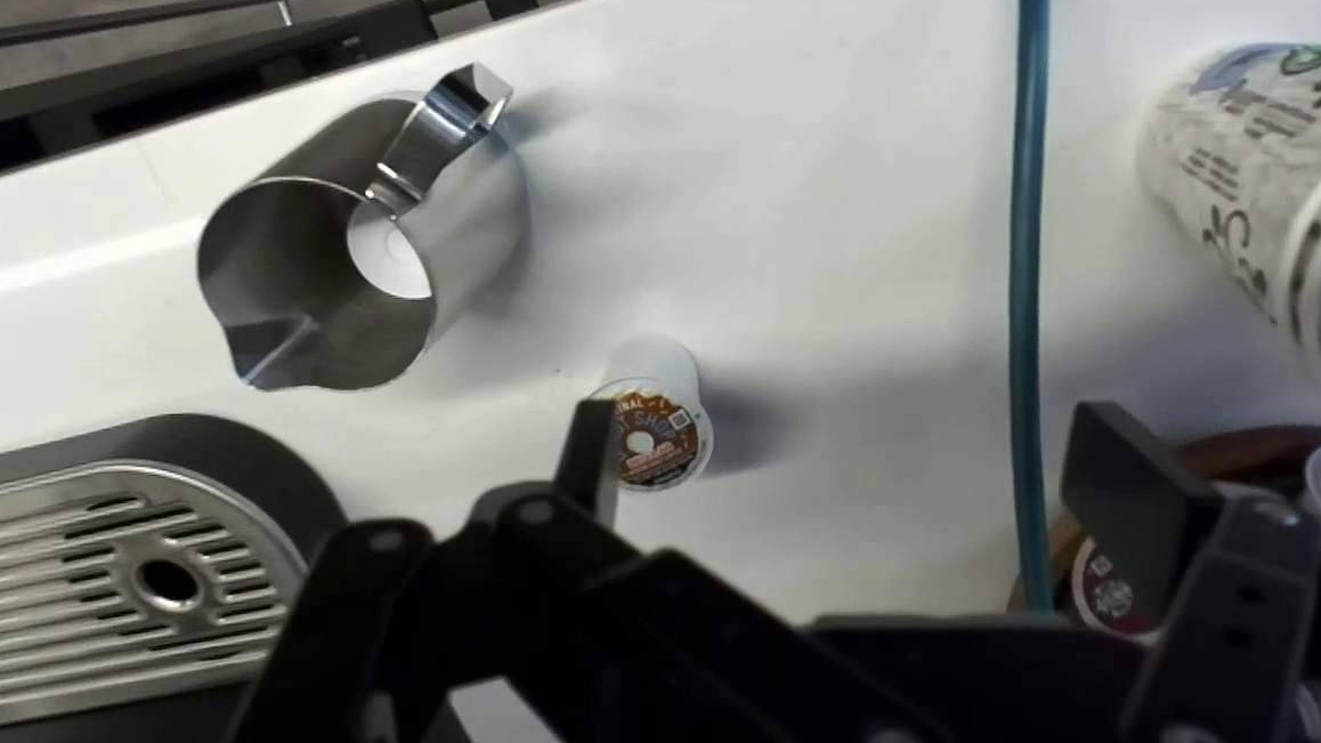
I'm curious how wide the jar is.
6.5 centimeters
What's the straight distance from the coffee pod at (657,441) over to the jar at (477,213)?
9.9 centimeters
Please estimate the real-world length of the jar, taking its longest visible dimension.
10.9 centimeters
please estimate depth for the coffee pod
29.3 centimeters
